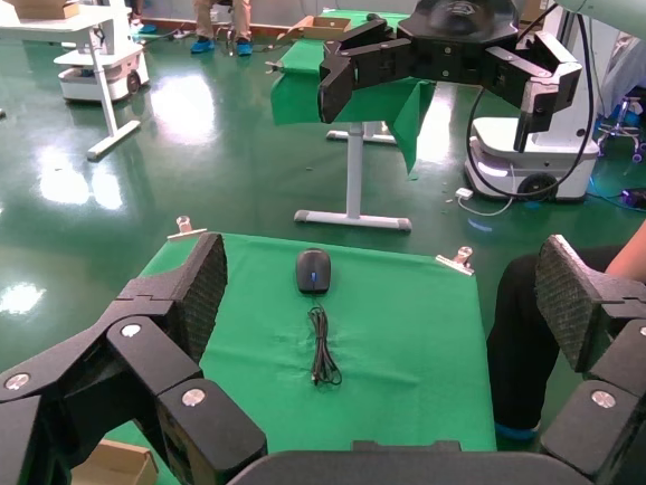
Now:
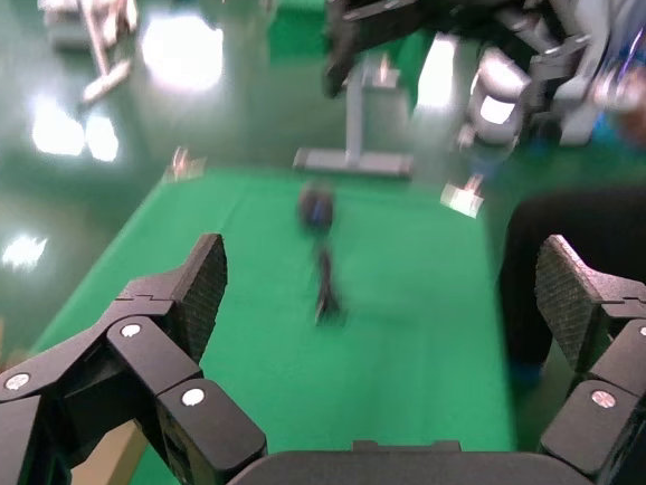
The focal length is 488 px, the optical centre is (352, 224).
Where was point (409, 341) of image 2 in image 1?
[402, 401]
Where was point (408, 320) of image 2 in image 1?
[401, 380]
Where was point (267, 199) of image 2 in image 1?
[268, 258]
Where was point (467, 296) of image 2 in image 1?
[459, 357]
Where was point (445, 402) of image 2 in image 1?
hidden
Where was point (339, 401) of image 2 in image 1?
hidden
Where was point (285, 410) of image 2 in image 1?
hidden
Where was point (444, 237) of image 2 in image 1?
[437, 298]
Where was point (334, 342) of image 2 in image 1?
[329, 401]
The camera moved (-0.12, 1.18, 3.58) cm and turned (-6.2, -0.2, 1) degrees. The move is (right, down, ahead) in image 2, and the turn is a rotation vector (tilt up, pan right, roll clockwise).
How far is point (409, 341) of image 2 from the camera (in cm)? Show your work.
Same point in image 1: (402, 401)
Lens distortion: small
Corrected for the turn = (402, 401) rotated by (6.2, 0.2, -1) degrees = (405, 342)
Disparity in x = 405 - 409 = -4 px, too small to triangulate
Estimated depth ≈ 61.1 cm
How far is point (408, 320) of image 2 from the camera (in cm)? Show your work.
Same point in image 1: (401, 380)
Lens distortion: small
Corrected for the turn = (401, 380) rotated by (6.2, 0.2, -1) degrees = (404, 323)
Disparity in x = 404 - 408 = -4 px, too small to triangulate
Estimated depth ≈ 63.7 cm
